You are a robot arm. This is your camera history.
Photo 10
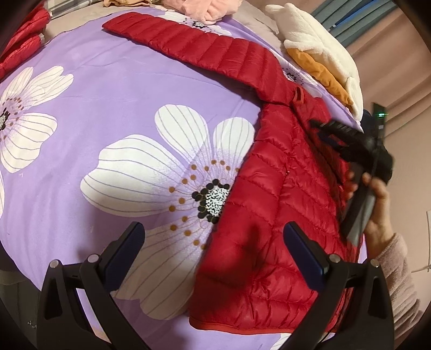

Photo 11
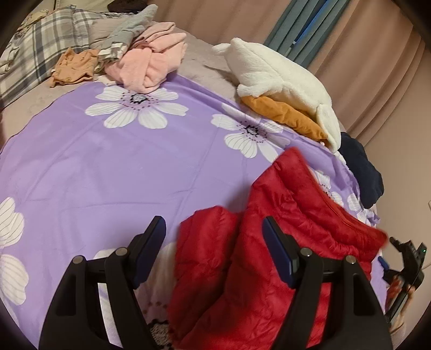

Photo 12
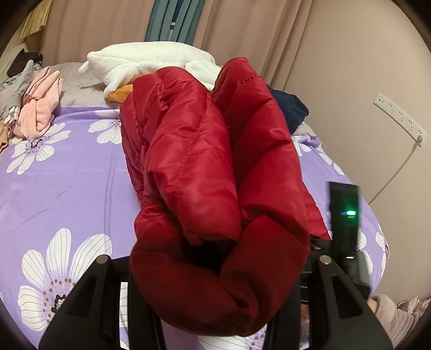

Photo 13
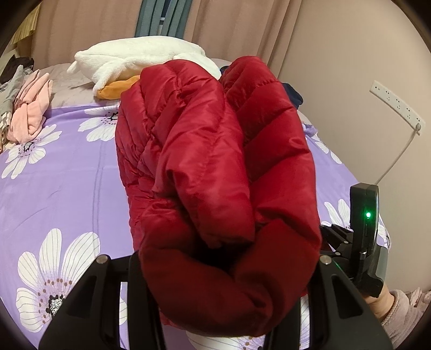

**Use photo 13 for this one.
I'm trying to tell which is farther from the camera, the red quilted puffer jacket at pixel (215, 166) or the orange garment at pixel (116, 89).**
the orange garment

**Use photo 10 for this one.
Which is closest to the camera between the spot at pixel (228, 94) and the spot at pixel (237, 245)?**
the spot at pixel (237, 245)

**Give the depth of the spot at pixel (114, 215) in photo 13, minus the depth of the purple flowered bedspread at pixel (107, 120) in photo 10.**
3.4 inches

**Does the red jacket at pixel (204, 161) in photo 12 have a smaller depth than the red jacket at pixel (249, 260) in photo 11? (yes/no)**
yes

